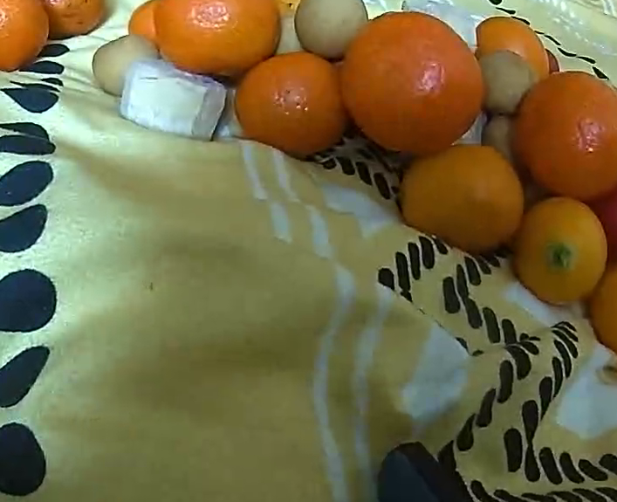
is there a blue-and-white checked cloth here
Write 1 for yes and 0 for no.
0
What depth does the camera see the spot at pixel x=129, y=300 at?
10.4 cm
